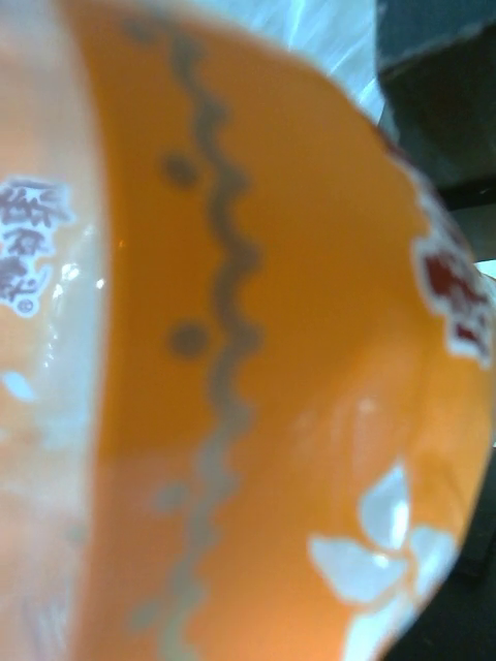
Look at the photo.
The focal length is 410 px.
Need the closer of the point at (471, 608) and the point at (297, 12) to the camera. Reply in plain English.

Looking at the point at (471, 608) and the point at (297, 12), the camera sits closer to the point at (471, 608).

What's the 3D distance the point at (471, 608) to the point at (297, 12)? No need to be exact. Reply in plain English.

In the real scene, the point at (471, 608) and the point at (297, 12) are separated by 228mm, point to point.

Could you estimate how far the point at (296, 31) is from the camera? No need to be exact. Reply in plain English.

The point at (296, 31) sits 187mm from the camera.

